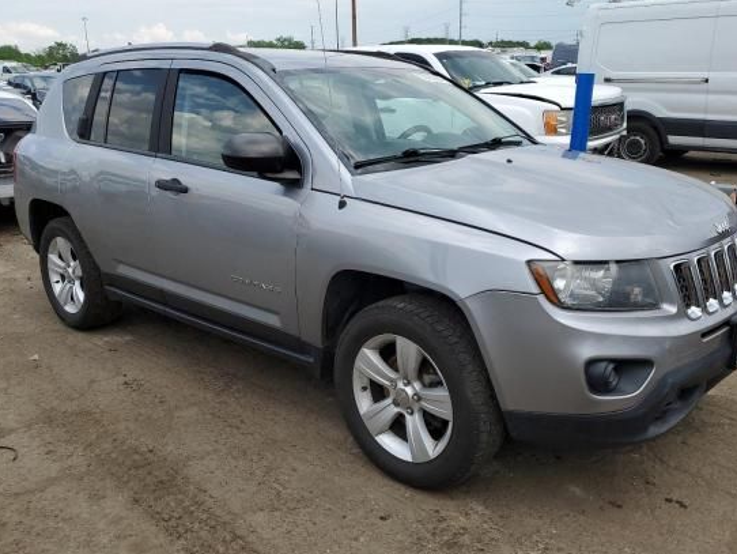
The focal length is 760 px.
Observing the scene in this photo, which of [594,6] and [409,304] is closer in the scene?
[409,304]

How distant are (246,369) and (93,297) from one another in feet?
3.85

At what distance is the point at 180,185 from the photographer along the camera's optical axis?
3765mm

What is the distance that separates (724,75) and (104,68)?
8.33 meters

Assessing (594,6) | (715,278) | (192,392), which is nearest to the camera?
(715,278)

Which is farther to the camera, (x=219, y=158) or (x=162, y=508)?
(x=219, y=158)

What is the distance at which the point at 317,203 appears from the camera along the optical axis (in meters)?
3.20

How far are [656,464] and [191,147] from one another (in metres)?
2.66

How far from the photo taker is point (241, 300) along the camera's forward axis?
11.9ft

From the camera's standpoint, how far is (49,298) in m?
5.23

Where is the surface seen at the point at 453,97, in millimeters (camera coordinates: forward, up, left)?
(4249, 1015, -480)

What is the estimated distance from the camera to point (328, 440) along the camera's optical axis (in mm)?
3514

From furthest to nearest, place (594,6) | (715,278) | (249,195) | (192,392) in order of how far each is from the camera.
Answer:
(594,6) > (192,392) > (249,195) > (715,278)

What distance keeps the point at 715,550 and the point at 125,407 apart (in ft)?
9.13

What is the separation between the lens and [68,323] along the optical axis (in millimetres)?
5053

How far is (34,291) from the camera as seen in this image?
19.8 ft

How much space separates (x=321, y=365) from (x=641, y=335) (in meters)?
1.44

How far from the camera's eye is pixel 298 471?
3252 mm

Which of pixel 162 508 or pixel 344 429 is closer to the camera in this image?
pixel 162 508

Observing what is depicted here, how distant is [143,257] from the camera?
4.15 metres

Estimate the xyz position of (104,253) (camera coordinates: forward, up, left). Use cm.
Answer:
(450, 14, 156)

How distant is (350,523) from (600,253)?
1360mm

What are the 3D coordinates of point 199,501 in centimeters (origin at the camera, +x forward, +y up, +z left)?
(306, -89, 67)
